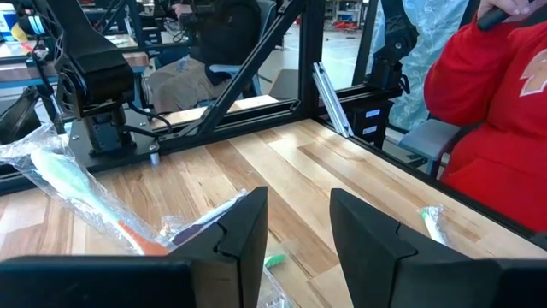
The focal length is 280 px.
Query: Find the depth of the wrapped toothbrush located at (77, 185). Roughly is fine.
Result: Approx. 142 mm
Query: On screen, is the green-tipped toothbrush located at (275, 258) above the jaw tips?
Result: No
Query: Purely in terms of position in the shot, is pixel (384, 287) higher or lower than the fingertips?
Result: Lower
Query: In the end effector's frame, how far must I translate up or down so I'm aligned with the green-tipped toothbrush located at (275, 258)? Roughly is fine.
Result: Down 127 mm
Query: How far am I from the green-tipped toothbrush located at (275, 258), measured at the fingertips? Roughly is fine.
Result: Approx. 174 mm
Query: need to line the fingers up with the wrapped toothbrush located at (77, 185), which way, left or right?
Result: Left
